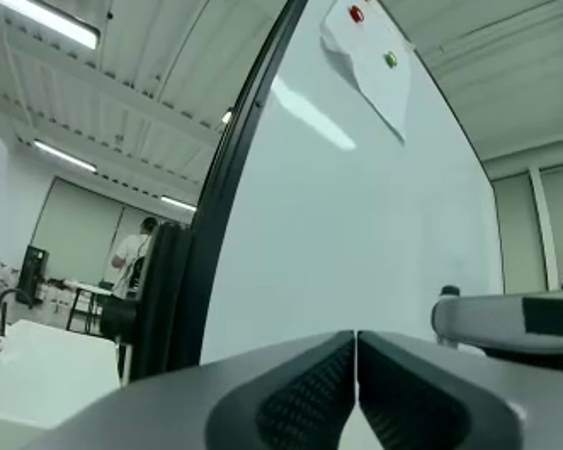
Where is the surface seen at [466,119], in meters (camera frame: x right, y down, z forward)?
(1.610, -0.968, 1.775)

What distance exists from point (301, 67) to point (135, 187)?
5.030 metres

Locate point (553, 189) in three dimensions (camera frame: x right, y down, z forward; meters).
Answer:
(2.419, -0.309, 1.462)

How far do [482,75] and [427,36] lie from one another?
0.548 metres

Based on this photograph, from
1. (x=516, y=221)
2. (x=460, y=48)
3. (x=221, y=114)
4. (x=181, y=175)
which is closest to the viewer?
(x=460, y=48)

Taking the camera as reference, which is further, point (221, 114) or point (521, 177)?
point (221, 114)

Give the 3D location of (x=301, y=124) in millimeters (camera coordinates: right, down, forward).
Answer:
(15, -89, 221)

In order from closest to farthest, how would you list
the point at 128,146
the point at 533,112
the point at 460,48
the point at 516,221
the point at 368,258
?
1. the point at 368,258
2. the point at 460,48
3. the point at 533,112
4. the point at 516,221
5. the point at 128,146

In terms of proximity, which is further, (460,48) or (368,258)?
(460,48)

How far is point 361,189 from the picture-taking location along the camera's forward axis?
264 mm

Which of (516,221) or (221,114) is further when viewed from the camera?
(221,114)

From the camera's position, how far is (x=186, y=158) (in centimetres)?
369.4

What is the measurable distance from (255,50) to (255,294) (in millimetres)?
2148

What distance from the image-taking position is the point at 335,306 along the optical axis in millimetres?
218

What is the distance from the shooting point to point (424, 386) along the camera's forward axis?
0.199ft

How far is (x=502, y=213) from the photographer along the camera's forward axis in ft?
6.092

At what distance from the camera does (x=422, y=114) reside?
1.379 ft

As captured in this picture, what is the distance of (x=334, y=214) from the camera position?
233mm

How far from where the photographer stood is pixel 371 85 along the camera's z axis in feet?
1.006

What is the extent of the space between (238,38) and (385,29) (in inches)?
70.22

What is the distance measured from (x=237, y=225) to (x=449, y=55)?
78.28 inches

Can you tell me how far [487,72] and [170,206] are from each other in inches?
198.42

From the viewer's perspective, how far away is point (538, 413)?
2.7 centimetres
